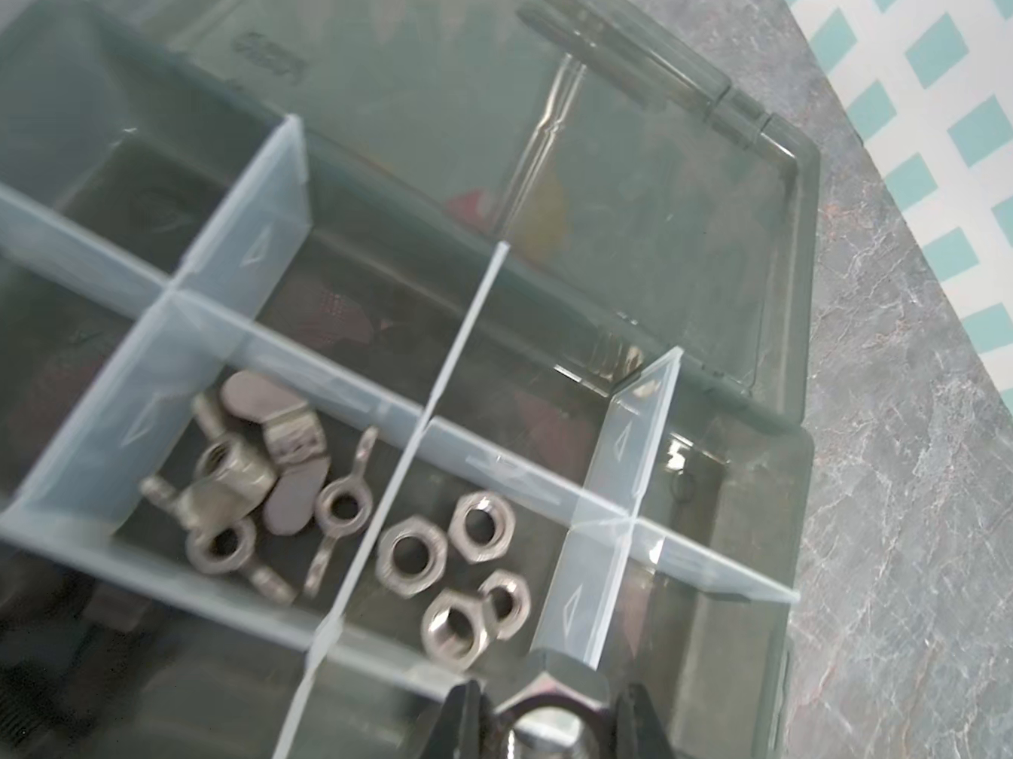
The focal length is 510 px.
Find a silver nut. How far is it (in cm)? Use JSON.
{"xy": [504, 593], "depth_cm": 19.7}
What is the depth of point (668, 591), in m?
0.22
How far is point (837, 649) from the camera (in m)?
0.25
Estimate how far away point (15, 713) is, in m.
0.14
